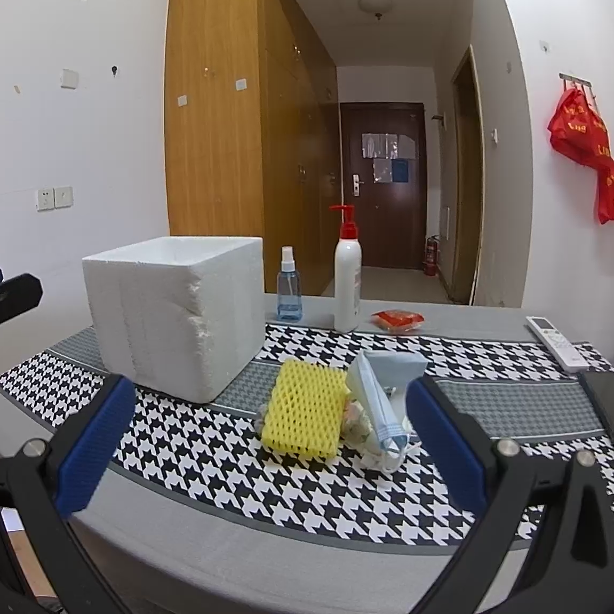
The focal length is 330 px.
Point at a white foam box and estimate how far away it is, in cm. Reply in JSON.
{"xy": [179, 316], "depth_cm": 31.7}
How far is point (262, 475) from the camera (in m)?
0.243
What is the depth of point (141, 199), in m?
1.551
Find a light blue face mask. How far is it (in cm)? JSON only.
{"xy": [376, 412], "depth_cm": 22.7}
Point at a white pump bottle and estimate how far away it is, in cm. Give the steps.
Location: (347, 276)
Endpoints: (345, 204), (348, 331)
Apparent size = √((348 - 345)² + (331 - 204)²) = 127 px
Physical size ≈ 19.9 cm
Depth = focal length · physical size / apparent size = 330 · 19.9 / 127 = 51.7 cm
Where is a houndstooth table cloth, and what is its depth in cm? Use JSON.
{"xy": [184, 433], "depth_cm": 29.6}
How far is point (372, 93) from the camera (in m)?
3.335
